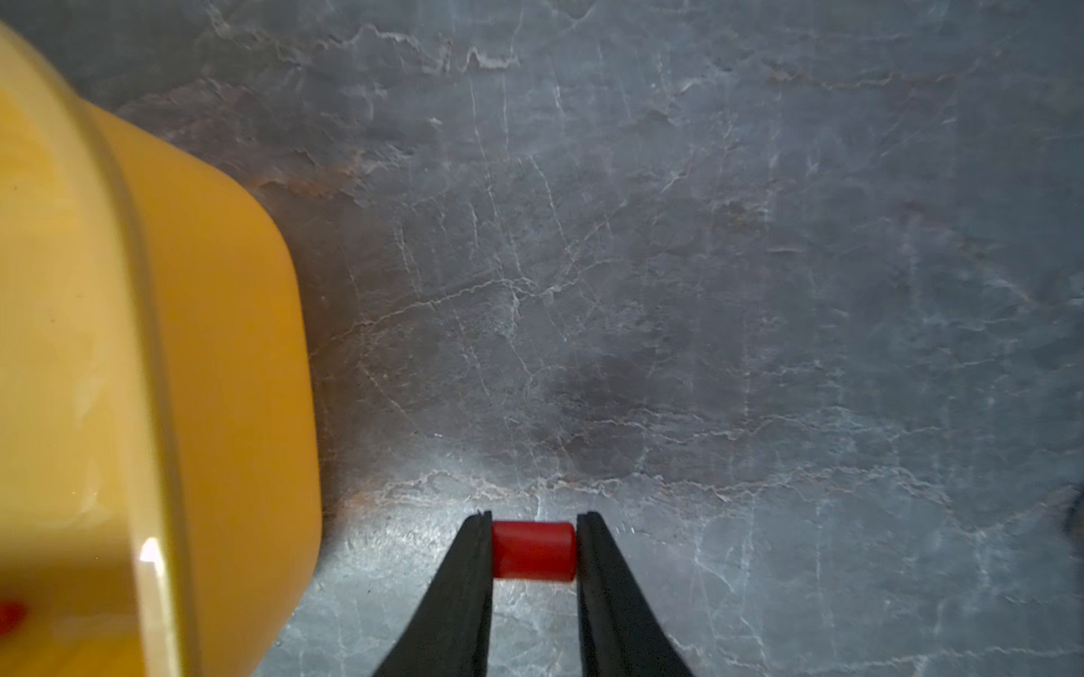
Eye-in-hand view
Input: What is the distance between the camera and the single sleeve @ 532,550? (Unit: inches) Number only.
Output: 3.3
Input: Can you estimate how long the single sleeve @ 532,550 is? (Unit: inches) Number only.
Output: 0.7
